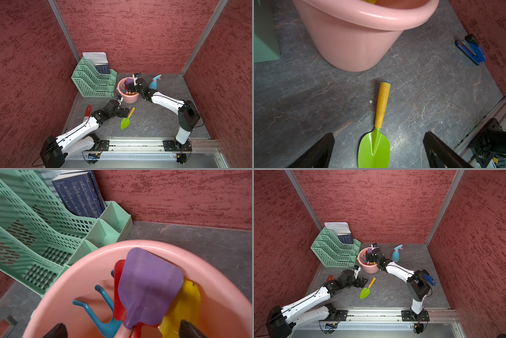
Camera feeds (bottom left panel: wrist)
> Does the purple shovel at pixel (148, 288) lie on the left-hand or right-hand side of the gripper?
right
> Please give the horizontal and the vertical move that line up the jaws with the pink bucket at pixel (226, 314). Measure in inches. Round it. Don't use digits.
three inches right; zero inches up
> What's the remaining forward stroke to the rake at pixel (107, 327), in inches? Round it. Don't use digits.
three inches
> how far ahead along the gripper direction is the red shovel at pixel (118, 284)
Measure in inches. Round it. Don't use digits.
three inches
